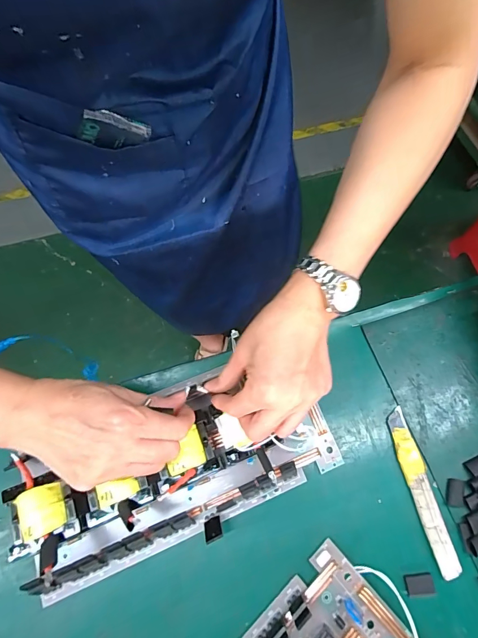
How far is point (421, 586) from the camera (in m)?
0.325
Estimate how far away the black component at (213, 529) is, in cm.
31.9
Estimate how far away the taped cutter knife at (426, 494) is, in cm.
35.6
